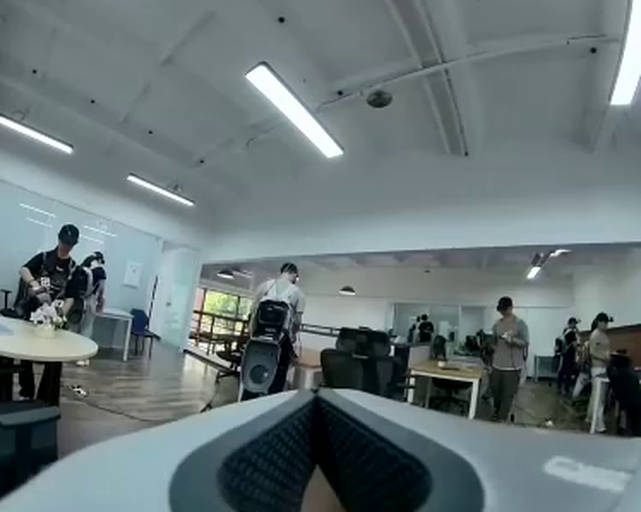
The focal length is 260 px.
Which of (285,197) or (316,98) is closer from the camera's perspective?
(316,98)

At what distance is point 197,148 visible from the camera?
3.97 meters

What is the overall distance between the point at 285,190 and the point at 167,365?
3.67 m

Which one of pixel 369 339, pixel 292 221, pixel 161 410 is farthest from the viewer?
pixel 292 221

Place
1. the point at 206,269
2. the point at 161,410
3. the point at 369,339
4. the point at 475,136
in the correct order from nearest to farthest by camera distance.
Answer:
the point at 369,339
the point at 161,410
the point at 475,136
the point at 206,269

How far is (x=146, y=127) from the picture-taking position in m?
3.44

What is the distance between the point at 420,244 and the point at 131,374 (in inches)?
164.78

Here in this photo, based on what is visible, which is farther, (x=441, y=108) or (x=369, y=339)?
(x=441, y=108)

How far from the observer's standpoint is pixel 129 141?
3515 mm

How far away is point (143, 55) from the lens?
2.19 m

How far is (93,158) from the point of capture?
3.54 meters

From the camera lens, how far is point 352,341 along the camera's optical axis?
1.51 metres

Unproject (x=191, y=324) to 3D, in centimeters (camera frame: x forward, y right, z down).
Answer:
(487.1, -267.4, 141.3)

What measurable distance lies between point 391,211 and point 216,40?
2.86 meters

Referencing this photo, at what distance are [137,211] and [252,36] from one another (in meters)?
3.80

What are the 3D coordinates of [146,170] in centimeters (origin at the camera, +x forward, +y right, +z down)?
(434.7, -338.0, -171.7)

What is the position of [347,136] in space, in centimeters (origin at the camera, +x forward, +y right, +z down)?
(331.0, 36.3, -161.3)

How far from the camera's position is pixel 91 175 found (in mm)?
3555

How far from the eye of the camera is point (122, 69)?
233.4 centimetres

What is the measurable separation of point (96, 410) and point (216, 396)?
4.932ft

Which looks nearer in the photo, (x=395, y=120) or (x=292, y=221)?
(x=395, y=120)

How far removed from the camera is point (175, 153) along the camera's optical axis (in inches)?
157.32

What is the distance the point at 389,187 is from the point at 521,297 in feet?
13.12
